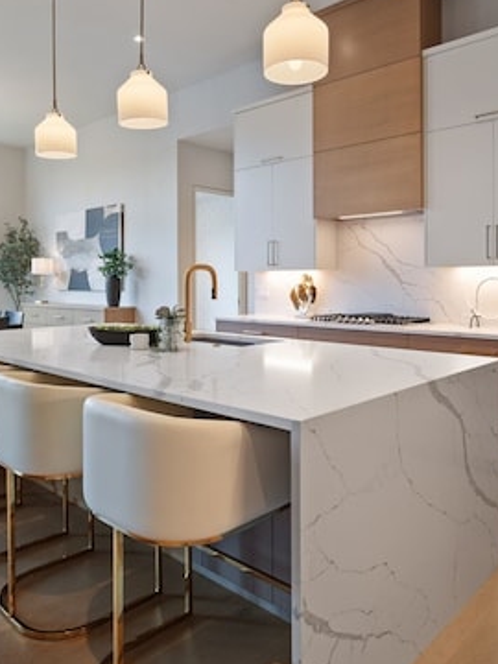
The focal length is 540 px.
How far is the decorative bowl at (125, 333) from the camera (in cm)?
249.8
